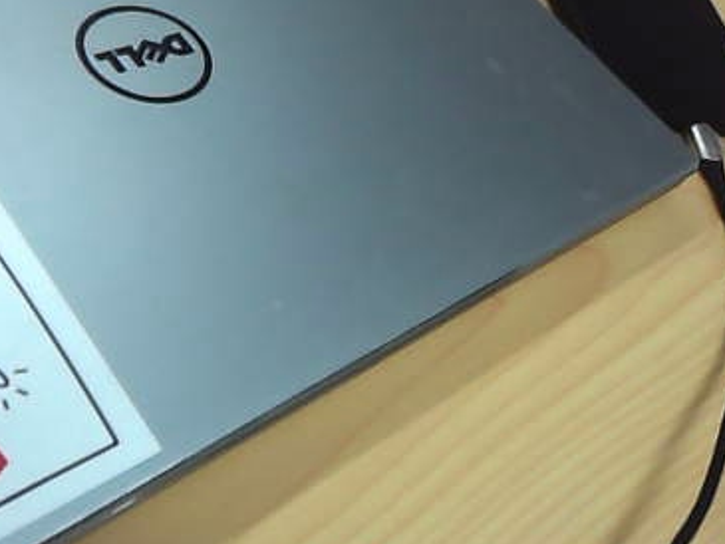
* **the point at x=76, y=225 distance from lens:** 0.22 m
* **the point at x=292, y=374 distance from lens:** 0.22 m
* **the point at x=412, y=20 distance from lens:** 0.32 m
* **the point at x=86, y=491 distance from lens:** 0.19 m
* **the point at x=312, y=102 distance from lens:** 0.28 m
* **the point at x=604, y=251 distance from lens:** 0.32 m
